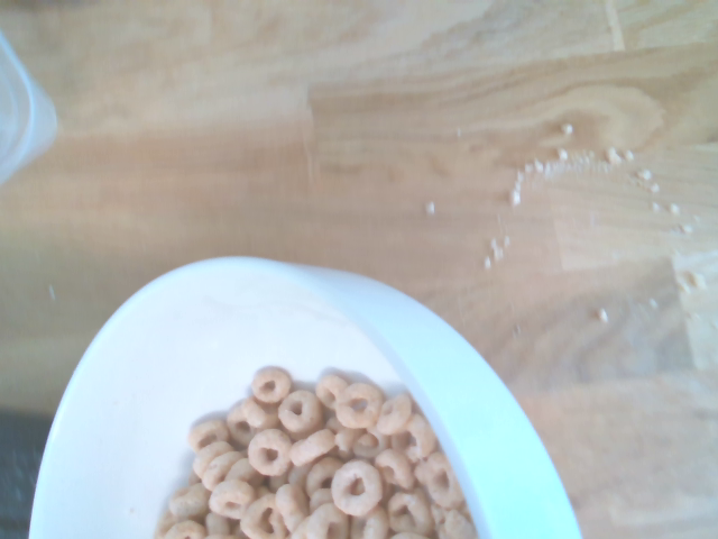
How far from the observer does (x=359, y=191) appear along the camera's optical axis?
0.296 m

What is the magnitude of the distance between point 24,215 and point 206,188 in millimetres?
75

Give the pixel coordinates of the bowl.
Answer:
(203, 359)

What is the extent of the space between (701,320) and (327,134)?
182 mm

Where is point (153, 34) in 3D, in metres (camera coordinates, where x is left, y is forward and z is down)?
(0.092, 0.305, -0.102)

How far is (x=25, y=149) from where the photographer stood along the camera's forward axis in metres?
0.276

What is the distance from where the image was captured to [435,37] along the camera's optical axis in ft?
1.028

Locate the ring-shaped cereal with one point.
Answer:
[327,460]

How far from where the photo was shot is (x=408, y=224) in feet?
0.968

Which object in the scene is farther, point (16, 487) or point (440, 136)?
point (440, 136)

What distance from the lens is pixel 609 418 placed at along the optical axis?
287 mm

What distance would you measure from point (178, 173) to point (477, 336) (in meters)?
0.145

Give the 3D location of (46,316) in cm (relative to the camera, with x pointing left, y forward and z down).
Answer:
(12.6, 27.6, 2.1)

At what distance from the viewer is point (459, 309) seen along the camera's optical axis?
0.951ft

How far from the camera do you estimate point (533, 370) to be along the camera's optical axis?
28.8 cm

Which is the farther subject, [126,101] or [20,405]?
[126,101]

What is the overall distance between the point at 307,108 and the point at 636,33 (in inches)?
6.23

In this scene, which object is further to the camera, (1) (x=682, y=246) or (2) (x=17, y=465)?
(1) (x=682, y=246)

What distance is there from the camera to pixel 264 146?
11.70 inches
